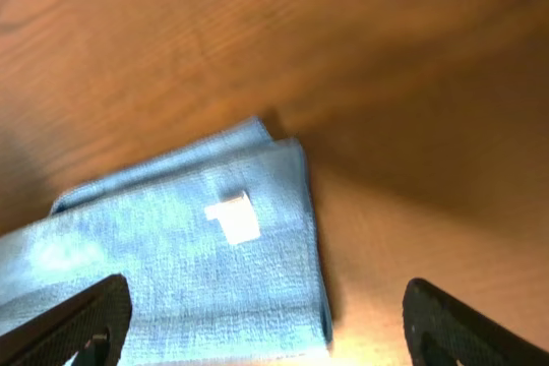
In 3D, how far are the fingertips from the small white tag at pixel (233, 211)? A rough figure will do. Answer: 10 cm
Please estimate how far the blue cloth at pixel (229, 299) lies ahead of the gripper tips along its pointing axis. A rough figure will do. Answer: 8 cm
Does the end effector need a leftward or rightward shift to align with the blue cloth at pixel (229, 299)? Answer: Left
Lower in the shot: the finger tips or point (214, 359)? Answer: Point (214, 359)
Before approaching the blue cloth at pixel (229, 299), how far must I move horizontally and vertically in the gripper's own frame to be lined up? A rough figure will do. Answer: 2 cm left; 8 cm down
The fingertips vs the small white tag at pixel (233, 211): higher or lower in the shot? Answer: Lower
